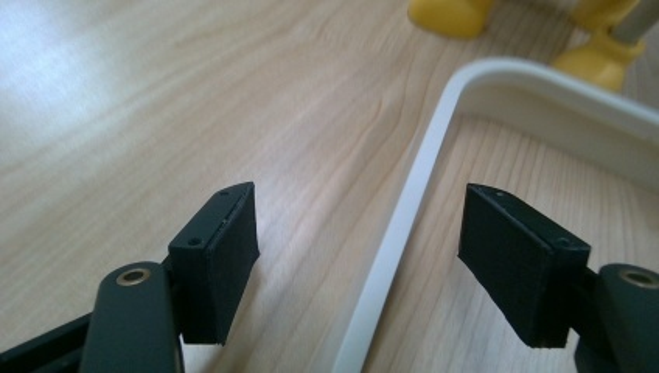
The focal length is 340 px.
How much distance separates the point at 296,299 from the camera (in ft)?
0.360

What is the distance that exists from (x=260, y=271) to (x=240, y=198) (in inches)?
1.45

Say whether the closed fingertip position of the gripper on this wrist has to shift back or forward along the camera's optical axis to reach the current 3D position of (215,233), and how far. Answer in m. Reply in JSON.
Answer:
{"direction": "back", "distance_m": 0.043}

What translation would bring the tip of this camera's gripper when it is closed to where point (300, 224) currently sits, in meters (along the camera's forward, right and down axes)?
(0.010, -0.020, 0.006)

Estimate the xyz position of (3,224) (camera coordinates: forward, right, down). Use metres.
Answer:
(0.108, -0.105, 0.012)

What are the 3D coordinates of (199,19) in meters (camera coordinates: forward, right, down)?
(0.173, -0.067, -0.086)

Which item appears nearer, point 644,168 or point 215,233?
point 215,233

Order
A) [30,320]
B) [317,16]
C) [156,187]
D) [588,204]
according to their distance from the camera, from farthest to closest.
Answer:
[317,16] → [588,204] → [156,187] → [30,320]

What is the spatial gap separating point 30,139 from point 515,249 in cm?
16.4

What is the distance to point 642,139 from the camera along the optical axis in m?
0.146

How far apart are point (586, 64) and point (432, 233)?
12.8cm

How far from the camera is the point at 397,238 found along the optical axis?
12.3 cm

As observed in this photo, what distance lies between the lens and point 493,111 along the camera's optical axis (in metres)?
0.163

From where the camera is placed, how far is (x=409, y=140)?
15.2 cm

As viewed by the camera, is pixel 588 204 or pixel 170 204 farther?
pixel 588 204

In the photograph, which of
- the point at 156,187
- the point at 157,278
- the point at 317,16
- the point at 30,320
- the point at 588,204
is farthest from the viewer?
the point at 317,16

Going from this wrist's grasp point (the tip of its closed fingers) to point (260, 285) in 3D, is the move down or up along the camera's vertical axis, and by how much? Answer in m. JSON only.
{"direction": "down", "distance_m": 0.025}

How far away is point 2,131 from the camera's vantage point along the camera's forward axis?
12.4 centimetres

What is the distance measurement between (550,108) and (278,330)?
0.146 meters

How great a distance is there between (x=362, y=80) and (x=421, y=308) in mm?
109

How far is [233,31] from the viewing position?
0.563ft

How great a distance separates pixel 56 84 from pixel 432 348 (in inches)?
6.97

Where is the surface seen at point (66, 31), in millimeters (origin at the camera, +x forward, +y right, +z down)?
(155, -122, -72)

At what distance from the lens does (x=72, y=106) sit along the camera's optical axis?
134mm

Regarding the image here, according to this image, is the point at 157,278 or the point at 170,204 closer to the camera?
the point at 157,278

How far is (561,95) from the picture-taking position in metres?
0.142

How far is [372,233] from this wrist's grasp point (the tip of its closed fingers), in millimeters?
17
